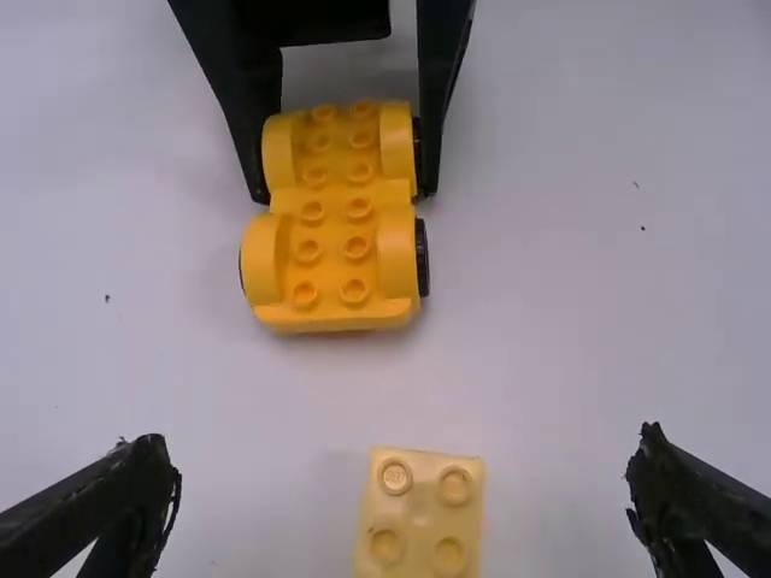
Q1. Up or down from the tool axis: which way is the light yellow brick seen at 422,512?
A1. down

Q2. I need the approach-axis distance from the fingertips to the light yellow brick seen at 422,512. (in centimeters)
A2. 1.6

